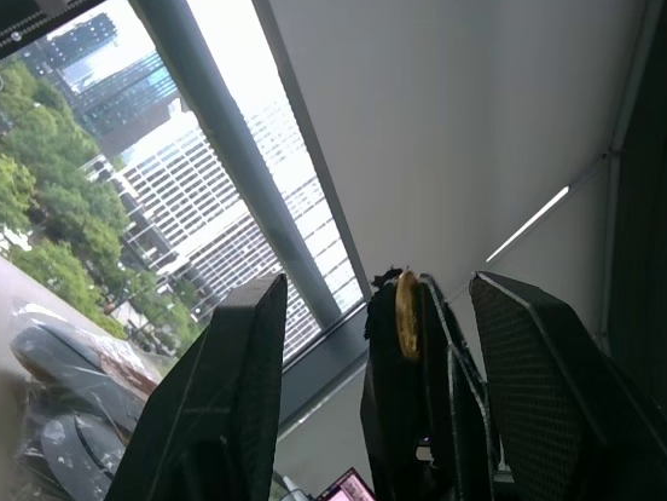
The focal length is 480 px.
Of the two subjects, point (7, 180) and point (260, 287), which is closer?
point (260, 287)

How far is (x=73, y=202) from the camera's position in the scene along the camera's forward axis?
1138 millimetres

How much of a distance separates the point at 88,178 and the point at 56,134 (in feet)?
0.391

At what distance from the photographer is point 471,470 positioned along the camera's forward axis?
11.1 centimetres

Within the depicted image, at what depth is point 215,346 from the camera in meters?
0.071

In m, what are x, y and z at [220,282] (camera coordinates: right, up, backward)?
(-0.346, -0.100, -1.453)

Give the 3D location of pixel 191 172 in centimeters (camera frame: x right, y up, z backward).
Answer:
(-36.8, 20.2, -123.4)

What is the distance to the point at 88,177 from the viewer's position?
3.711 ft

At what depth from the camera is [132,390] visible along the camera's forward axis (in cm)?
45.3

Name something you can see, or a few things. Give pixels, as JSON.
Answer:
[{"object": "coin", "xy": [407, 315]}]

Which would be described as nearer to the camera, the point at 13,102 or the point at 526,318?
the point at 526,318

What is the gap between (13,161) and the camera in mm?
1043

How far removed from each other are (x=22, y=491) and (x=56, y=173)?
3.127ft

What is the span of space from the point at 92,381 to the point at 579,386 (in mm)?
447

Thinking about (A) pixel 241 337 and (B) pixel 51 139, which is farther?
(B) pixel 51 139

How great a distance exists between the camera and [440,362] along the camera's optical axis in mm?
120

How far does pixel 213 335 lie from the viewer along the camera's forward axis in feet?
0.240

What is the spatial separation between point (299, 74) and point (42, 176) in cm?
63.3
